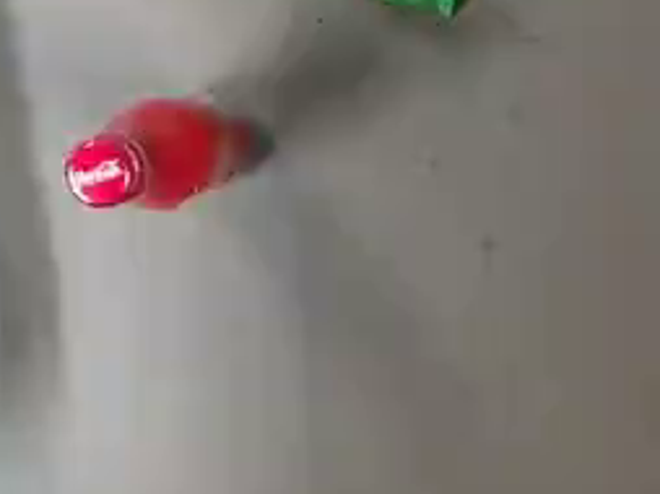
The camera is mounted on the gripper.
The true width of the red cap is 30 mm.
